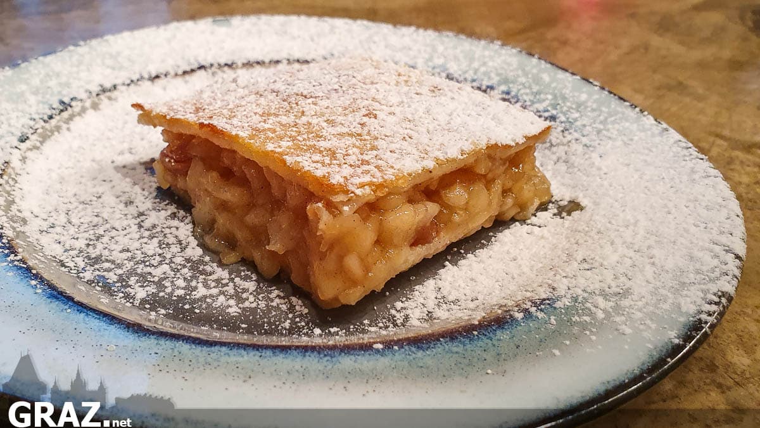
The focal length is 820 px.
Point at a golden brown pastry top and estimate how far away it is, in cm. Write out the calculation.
Pixel: (349, 122)
Endpoints: (136, 106), (546, 134)
Size in pixels = √((546 − 136)² + (134 − 106)²) = 411 px
Actual size ≈ 12.2 cm
Depth = focal length × actual size / size in pixels = 820 × 12.2 / 411 = 24.3 cm
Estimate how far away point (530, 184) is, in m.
0.261
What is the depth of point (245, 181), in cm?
24.6
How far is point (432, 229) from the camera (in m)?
0.238
